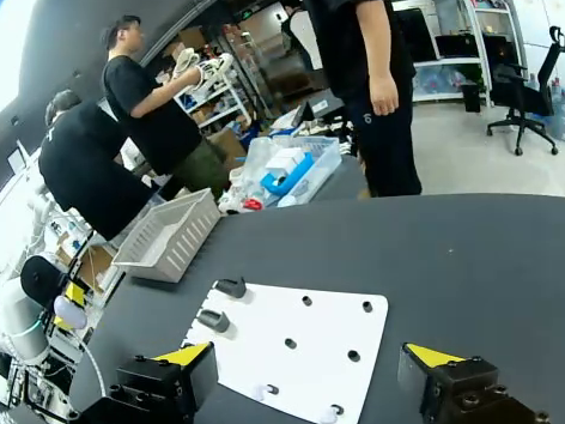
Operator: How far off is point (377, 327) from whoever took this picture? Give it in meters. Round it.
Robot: 0.24
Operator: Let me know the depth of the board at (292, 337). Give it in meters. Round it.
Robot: 0.28
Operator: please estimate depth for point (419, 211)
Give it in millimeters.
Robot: 347
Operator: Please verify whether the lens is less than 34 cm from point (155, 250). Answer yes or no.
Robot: No.
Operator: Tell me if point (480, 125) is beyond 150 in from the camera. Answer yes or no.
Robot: No.
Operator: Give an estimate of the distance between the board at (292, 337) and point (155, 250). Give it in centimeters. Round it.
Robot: 61
